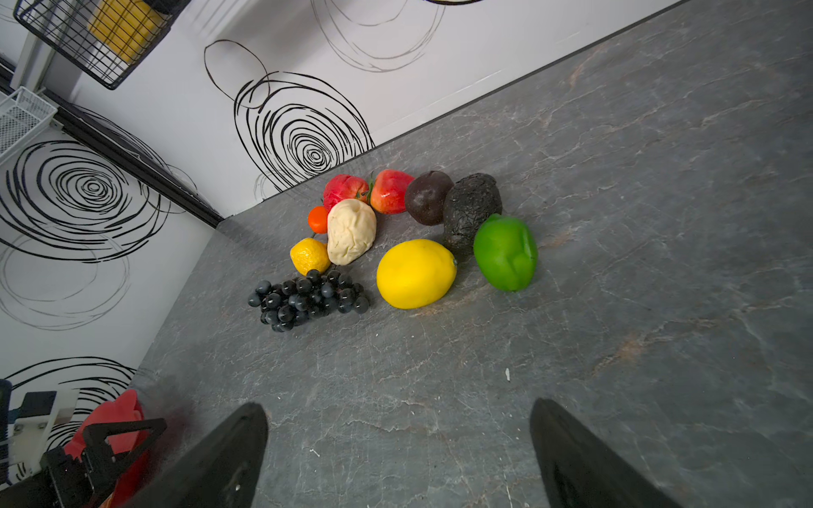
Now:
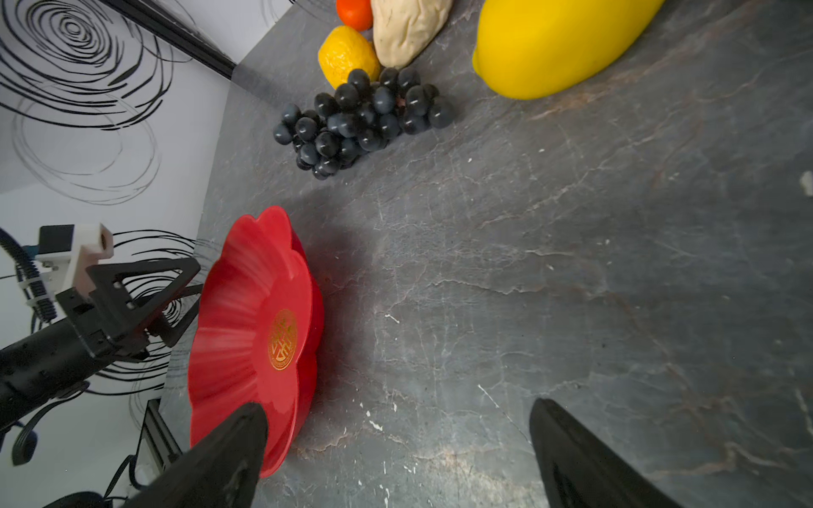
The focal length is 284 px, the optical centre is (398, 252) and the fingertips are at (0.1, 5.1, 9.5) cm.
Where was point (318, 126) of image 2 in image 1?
[281, 298]
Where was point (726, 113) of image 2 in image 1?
[482, 333]
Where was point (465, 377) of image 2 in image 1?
[359, 499]
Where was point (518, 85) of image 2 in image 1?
[398, 302]
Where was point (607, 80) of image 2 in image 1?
[442, 304]
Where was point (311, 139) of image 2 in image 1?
[275, 308]
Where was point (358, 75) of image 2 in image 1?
[313, 273]
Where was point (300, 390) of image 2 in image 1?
out of view
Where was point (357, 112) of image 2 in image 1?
[309, 295]
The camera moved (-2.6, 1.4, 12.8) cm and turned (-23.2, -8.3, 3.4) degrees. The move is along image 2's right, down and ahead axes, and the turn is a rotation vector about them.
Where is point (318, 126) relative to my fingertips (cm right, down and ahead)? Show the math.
Same point in image 1: (281, 298)
Lens distortion: small, but non-square pixels can throw off triangulation
Depth ~ 25.6 cm
Right of the camera ~ -7.2 cm
Down from the camera ~ -10.6 cm
Offset = (right, down, depth) - fingertips = (-7.2, -10.6, 25.6) - (0.1, 5.1, 9.5) = (-7.3, -15.7, 16.1) cm
Is that point where the fingertips would close? no
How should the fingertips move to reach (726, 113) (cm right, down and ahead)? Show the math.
Same point in image 1: (482, 333)
Lens distortion: small
Without the rotation = (482, 333) rotated by (23.2, 8.3, -3.4) degrees = (528, 210)
Disparity in x = 528 - 726 = -198 px
Pixels from centre = 528 - 398 = 130 px
Depth = (focal length * move right - pixels from centre * move ahead) / disparity = (284 * (-2.6) - 130 * 12.8) / (-198) = (-738.4 - 1664) / (-198) = -2402.4 / (-198) = 12.1 cm
Right of the camera ~ 14.0 cm
Down from the camera ~ -5.6 cm
Offset = (right, down, depth) - fingertips = (14.0, -5.6, 12.1) - (0.1, 5.1, 9.5) = (13.9, -10.7, 2.6) cm
Is that point where the fingertips would close? no
